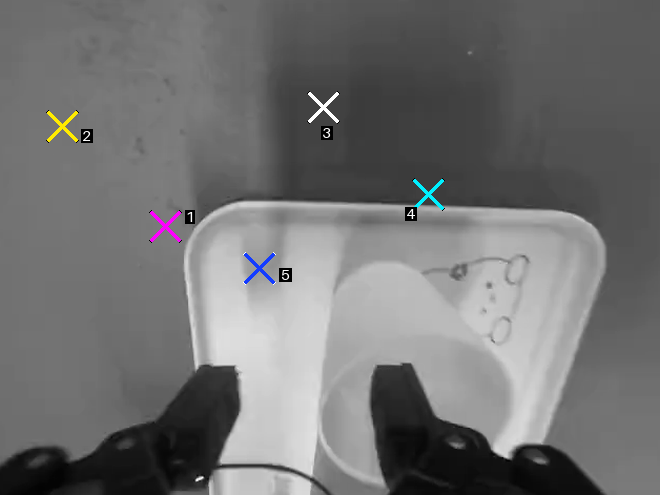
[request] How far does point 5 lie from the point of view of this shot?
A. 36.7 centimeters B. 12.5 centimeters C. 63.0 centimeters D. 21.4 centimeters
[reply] D.
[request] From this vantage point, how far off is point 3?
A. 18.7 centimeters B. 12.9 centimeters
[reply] A.
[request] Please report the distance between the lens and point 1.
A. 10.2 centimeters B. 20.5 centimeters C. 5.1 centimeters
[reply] B.
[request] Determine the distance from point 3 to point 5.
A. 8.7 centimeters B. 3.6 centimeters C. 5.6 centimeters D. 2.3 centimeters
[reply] A.
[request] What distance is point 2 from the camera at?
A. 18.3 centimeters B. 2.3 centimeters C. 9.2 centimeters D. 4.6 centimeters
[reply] A.
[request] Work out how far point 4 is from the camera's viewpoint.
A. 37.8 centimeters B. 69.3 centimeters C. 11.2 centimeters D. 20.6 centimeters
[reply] D.
